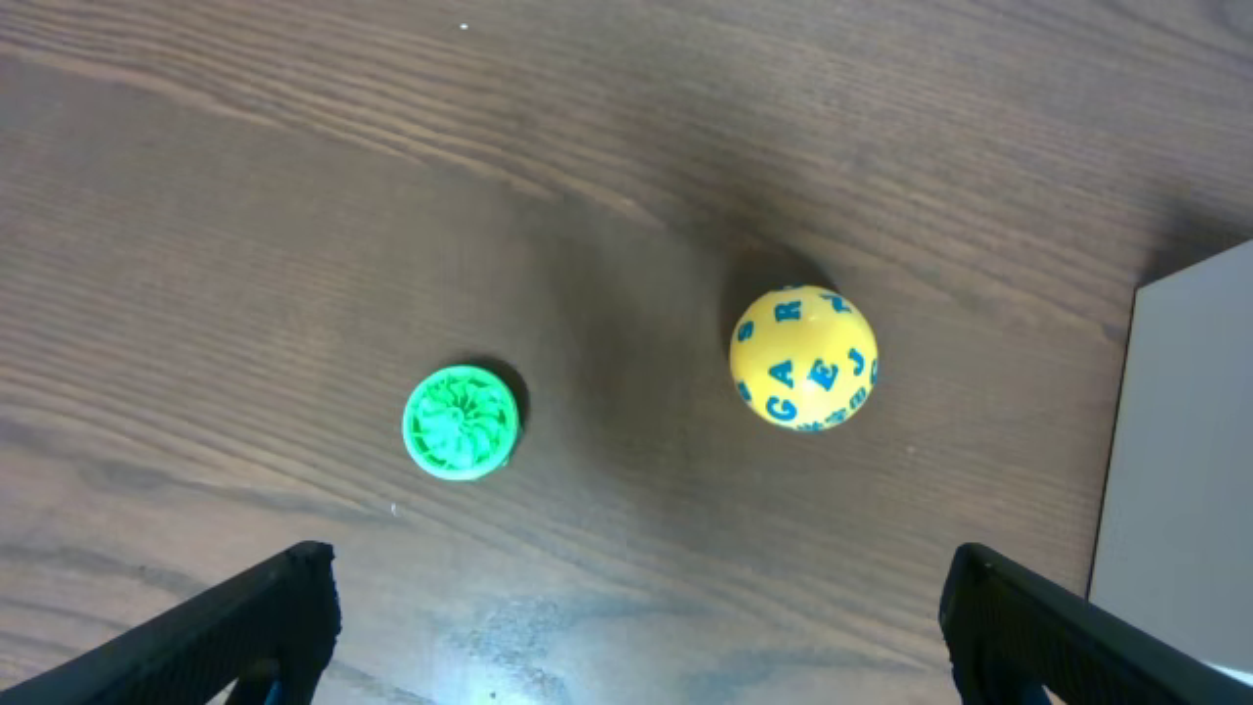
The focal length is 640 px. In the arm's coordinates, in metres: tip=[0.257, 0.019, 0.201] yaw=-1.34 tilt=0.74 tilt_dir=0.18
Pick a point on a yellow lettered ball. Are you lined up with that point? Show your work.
Yellow lettered ball: at (803, 335)
Where the gripper would land if lowered straight down: (603, 551)
Gap right in the image: about 0.079 m
Gap up in the image: about 0.087 m
Image right, in the arm's axes = (cos(yaw), sin(yaw)) = (cos(-1.34), sin(-1.34)) = (0.229, -0.973)
Image up, in the arm's axes = (-sin(yaw), cos(yaw)) = (0.973, 0.229)
Move = gap right * image right + gap up * image up = 0.079 * (0.229, -0.973) + 0.087 * (0.973, 0.229) = (0.103, -0.057) m
Goal = tip + move = (0.257, 0.019) + (0.103, -0.057) = (0.360, -0.038) m
Length of the move = sqrt(0.103^2 + (-0.057)^2) = 0.118 m
Lined up (within 0.02 m)? 0.118 >= 0.02, so no
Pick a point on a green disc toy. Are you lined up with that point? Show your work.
Green disc toy: at (459, 427)
Where the gripper would land if lowered straight down: (603, 551)
Gap right in the image: about -0.067 m
Gap up in the image: about 0.053 m
Image right, in the arm's axes = (cos(yaw), sin(yaw)) = (cos(-1.34), sin(-1.34)) = (0.229, -0.973)
Image up, in the arm's axes = (-sin(yaw), cos(yaw)) = (0.973, 0.229)
Move = gap right * image right + gap up * image up = -0.067 * (0.229, -0.973) + 0.053 * (0.973, 0.229) = (0.036, 0.077) m
Goal = tip + move = (0.257, 0.019) + (0.036, 0.077) = (0.293, 0.096) m
Length of the move = sqrt(0.036^2 + 0.077^2) = 0.085 m
Lined up (within 0.02 m)? 0.085 >= 0.02, so no
